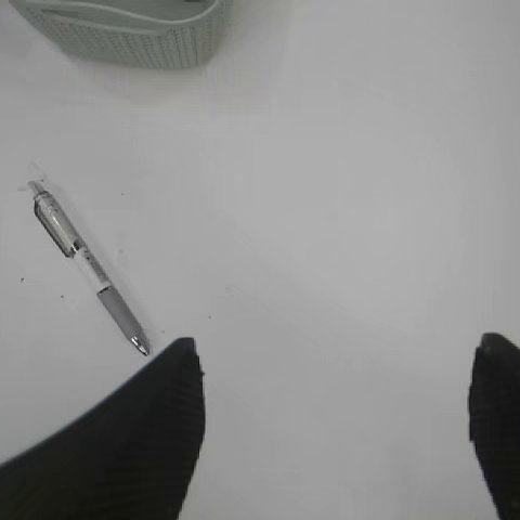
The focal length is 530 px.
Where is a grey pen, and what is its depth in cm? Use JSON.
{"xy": [50, 213], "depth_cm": 38.1}
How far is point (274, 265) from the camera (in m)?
0.408
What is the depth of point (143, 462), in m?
0.086
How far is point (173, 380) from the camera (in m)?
0.099
